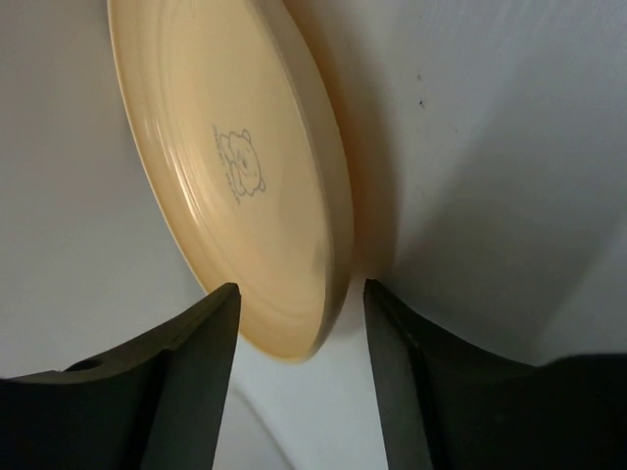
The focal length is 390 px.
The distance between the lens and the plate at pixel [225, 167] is 20.4 centimeters.
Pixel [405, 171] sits 11.7 centimeters from the camera.
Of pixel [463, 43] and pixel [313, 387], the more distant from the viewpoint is pixel [313, 387].
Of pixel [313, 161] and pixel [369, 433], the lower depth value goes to pixel [313, 161].
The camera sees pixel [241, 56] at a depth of 14.4 centimeters.
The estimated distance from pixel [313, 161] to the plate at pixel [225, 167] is 11.0 centimeters.
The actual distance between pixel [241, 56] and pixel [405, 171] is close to 7.8 centimeters.
